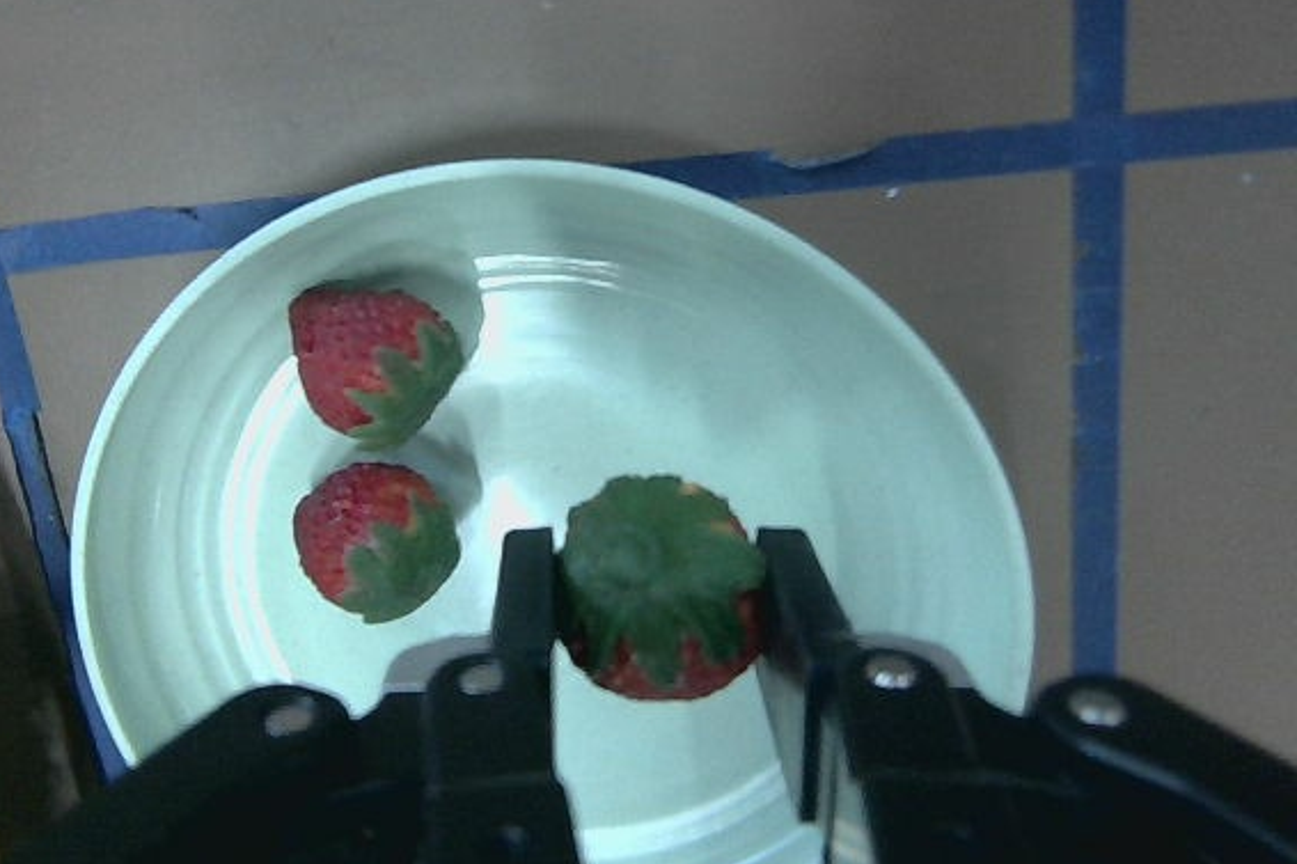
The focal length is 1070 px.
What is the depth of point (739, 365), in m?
0.219
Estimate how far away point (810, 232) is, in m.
0.219
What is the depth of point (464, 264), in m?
0.217
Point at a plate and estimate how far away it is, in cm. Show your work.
Location: (647, 328)
Endpoints: (80, 476), (977, 420)
Span in the image = √((977 − 80)² + (476 − 420)²) = 899 px
Physical span ≈ 17.6 cm
Distance from the camera = focal length × physical span ÷ span in the image = 1070 × 17.6 ÷ 899 = 20.9 cm
